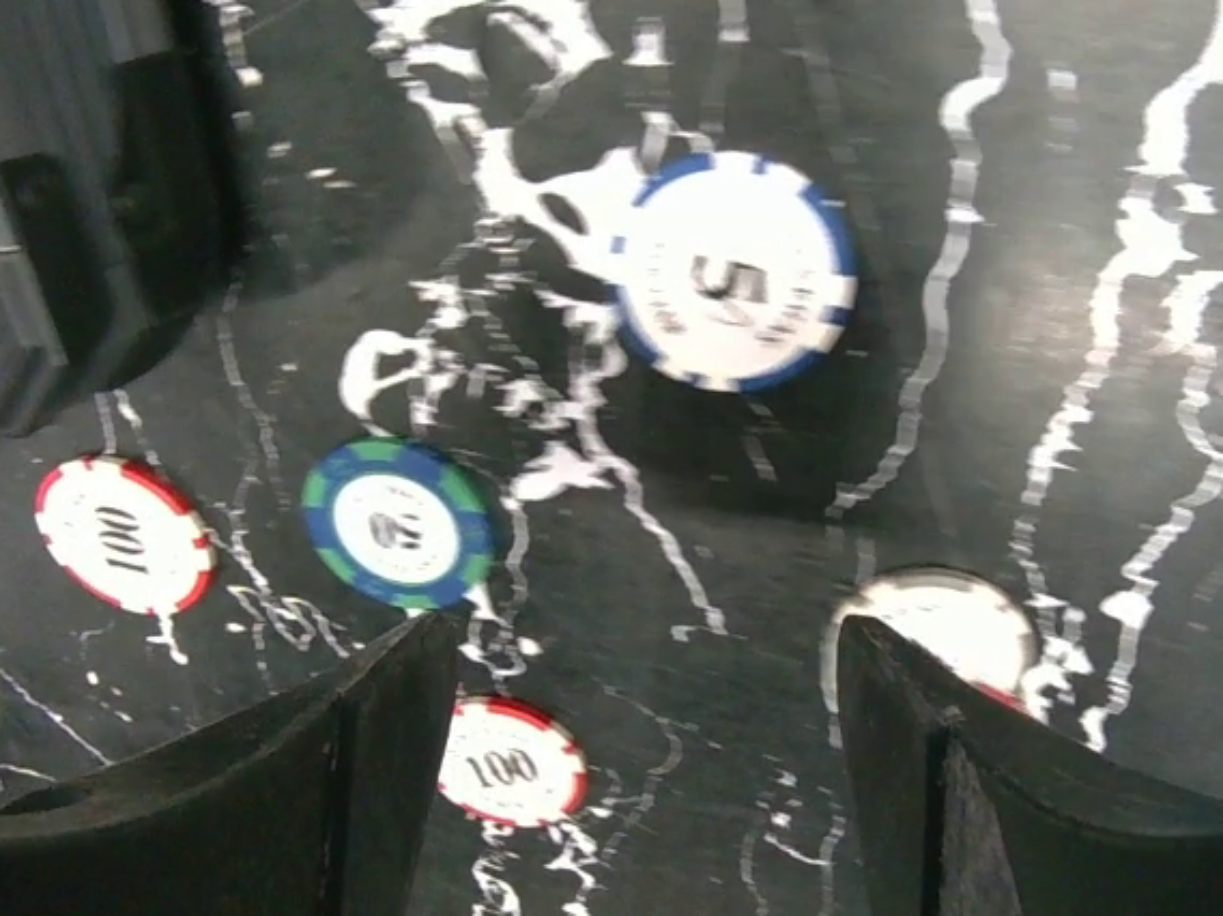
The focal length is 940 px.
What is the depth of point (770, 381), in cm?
16.3
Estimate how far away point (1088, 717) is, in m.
0.192
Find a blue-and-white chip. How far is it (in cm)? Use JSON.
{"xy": [736, 241], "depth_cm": 15.1}
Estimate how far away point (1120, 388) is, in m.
0.156
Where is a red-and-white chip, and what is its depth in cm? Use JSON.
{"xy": [121, 525], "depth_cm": 20.4}
